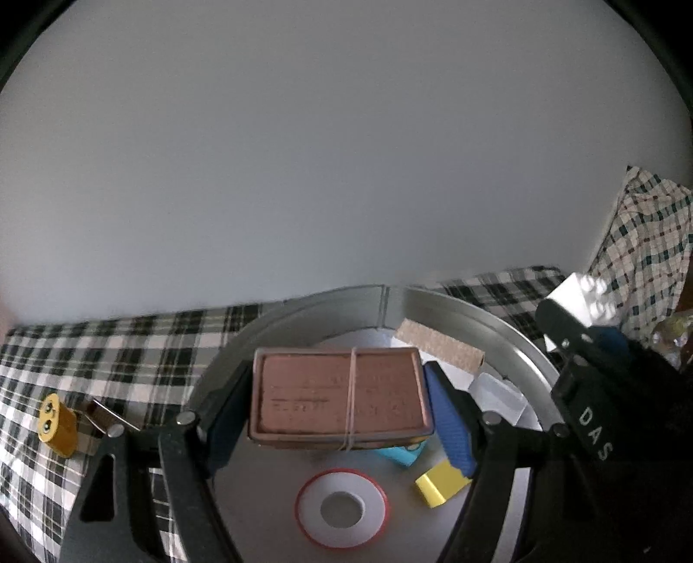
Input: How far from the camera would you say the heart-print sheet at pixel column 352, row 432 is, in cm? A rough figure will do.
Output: The camera can't see the heart-print sheet from here.
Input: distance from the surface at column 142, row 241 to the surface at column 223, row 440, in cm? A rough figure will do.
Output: It comes to 27 centimeters.
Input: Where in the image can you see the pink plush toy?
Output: I don't see any pink plush toy in this image.
